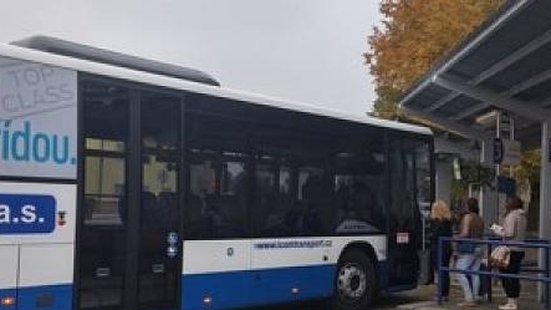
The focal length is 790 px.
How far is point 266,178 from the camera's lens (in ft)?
32.9

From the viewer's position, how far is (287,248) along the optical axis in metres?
10.4

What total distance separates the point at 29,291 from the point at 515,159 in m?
11.3

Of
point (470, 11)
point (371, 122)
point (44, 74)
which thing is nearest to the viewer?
point (44, 74)

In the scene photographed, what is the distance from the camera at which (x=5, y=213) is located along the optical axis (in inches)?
283

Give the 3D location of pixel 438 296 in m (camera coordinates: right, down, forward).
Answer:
(2.51, 2.18, 12.18)

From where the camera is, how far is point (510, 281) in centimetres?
1193

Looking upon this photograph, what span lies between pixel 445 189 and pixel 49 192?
17.1 m

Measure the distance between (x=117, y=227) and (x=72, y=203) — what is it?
592mm

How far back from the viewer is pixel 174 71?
9537mm

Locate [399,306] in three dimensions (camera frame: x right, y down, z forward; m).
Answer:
(1.92, 2.34, 12.19)

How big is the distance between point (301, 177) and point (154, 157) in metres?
2.63

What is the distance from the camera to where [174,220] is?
872cm

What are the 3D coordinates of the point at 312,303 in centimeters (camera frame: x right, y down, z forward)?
(59, 236, 1257)

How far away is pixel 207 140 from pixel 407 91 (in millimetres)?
10259

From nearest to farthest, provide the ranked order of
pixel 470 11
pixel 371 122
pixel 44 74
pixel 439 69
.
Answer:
1. pixel 44 74
2. pixel 371 122
3. pixel 439 69
4. pixel 470 11

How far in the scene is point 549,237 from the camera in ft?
47.9

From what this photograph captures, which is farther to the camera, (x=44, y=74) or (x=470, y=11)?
(x=470, y=11)

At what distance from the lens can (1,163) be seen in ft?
23.7

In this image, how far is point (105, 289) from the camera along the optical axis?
26.1 ft

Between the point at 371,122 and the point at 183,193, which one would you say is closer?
the point at 183,193

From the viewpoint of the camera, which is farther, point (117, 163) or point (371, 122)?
point (371, 122)

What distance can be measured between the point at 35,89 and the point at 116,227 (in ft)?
5.28
